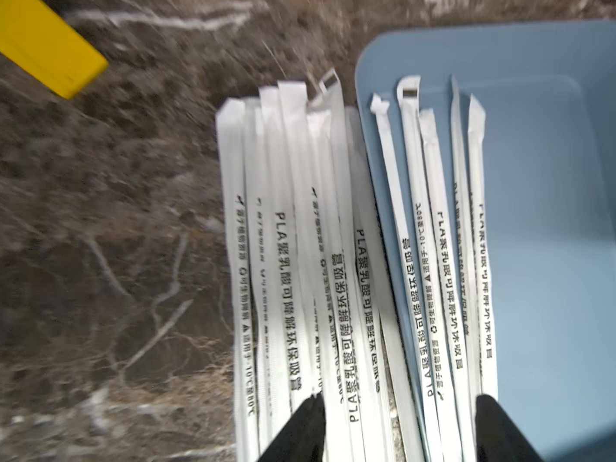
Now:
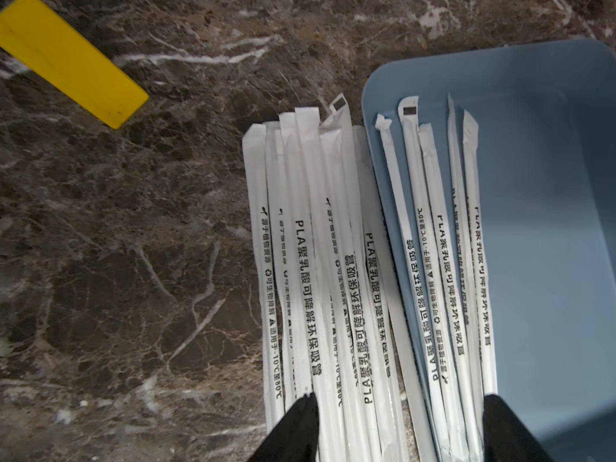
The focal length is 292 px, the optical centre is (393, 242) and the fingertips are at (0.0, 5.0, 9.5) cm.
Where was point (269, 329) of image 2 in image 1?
[243, 336]
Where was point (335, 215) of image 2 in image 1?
[322, 208]
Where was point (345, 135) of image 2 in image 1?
[335, 117]
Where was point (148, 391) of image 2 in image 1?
[96, 406]
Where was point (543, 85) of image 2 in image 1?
[558, 73]
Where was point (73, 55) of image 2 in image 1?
[14, 9]
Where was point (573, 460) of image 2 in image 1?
out of view
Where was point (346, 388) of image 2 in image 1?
[329, 405]
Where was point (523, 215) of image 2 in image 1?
[531, 216]
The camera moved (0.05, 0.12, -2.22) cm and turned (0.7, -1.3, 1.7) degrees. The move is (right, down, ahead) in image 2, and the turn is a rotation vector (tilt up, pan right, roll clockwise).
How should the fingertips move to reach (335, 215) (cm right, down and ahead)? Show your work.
In image 1: (322, 208)
Lens distortion: small
Without the rotation = (322, 208) rotated by (-0.7, 1.3, -1.7) degrees = (328, 214)
Shift in x = 328 − 335 = -7 px, too small to triangulate
Depth by eye ≈ 19.2 cm
Right of the camera = (x − centre x) × depth ÷ focal length = (335 − 393) × 19.2 ÷ 292 = -3.8 cm
Down from the camera = (y − centre y) × depth ÷ focal length = (215 − 242) × 19.2 ÷ 292 = -1.8 cm
From the fingertips = (right, down, depth) − fingertips = (-3.8, -1.8, 19.2) − (0.0, 5.0, 9.5) = (-3.8, -6.8, 9.7) cm
Between the fingers? no
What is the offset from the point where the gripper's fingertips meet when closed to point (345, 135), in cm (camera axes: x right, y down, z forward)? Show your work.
In image 1: (335, 117)
Lens distortion: small
Without the rotation = (335, 117) rotated by (-0.7, 1.3, -1.7) degrees = (339, 123)
Shift in y = 123 − 135 = -12 px
Pixels from centre = 123 − 242 = -119 px
Depth = (focal length × move down − pixels from centre × move ahead) ÷ shift = (292 × 0.12 − (-119) × (-2.22)) ÷ (-12) = (35.04 − 264.18) ÷ (-12) = -229.14 ÷ (-12) = 19.1 cm
Right of the camera ≈ -3.2 cm
Down from the camera ≈ -6.6 cm
From the fingertips = (right, down, depth) − fingertips = (-3.2, -6.6, 19.1) − (0.0, 5.0, 9.5) = (-3.2, -11.6, 9.6) cm
Between the fingers? no
